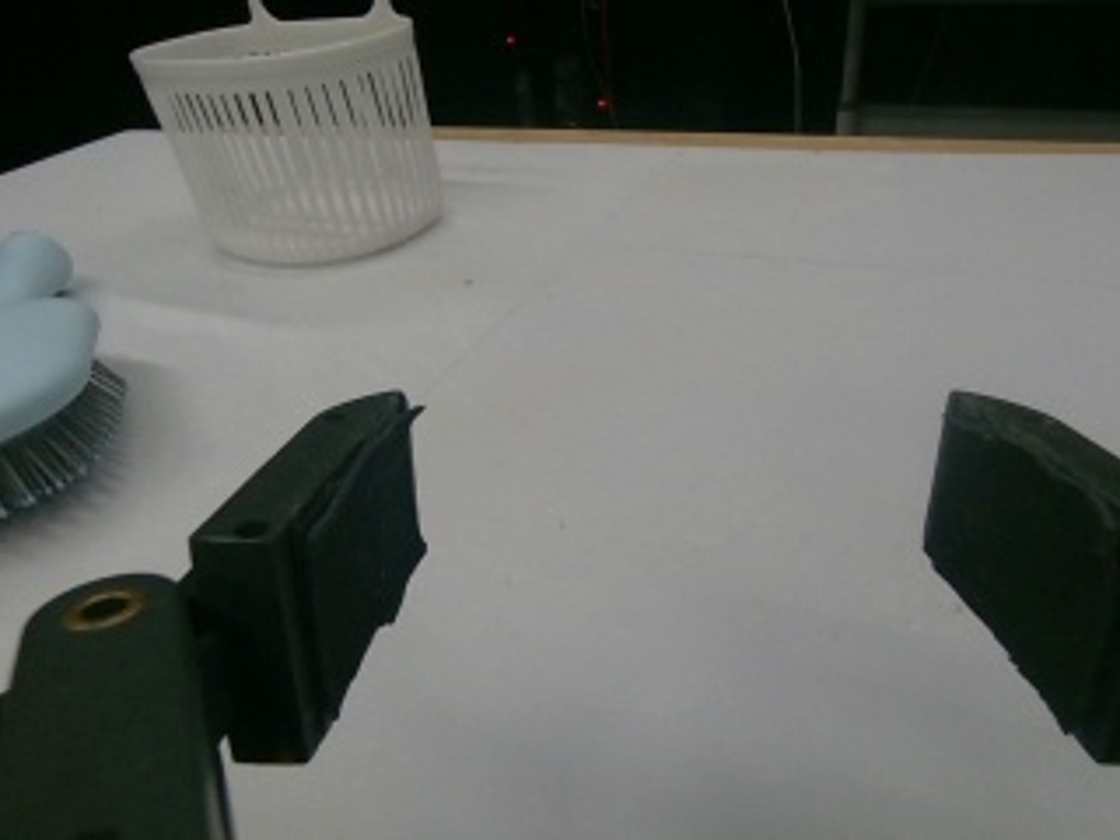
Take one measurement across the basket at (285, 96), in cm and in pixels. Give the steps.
Physical size ≈ 11.8 cm
Edge pixels: (187, 181), (418, 80)
Size in pixels = √((418 - 187)² + (181 - 80)²) = 252 px
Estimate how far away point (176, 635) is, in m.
0.061
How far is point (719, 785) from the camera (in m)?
0.141
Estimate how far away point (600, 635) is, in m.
0.172
